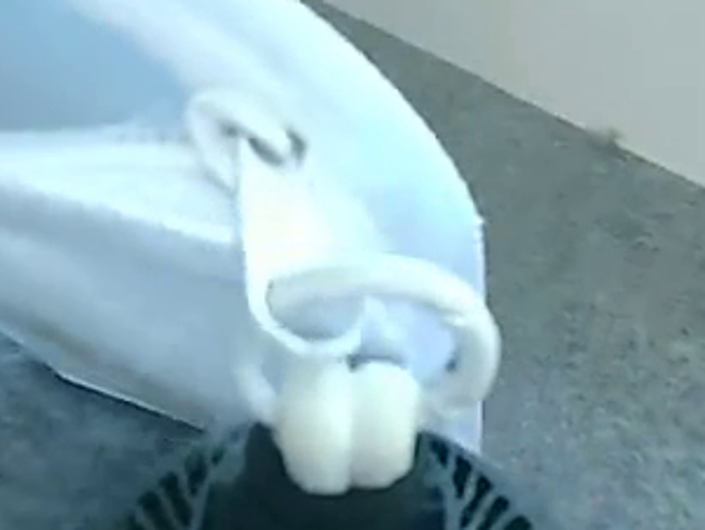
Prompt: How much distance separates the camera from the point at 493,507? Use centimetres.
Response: That's 11.0 cm.

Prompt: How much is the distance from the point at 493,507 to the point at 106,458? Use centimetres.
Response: Estimated: 18.0 cm.

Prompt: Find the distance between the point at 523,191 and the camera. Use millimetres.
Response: Roughly 416 mm from the viewpoint.

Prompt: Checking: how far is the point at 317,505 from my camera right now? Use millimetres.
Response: Close to 111 mm.

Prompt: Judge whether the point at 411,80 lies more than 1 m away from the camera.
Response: nope

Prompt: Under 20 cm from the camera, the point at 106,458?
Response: nope

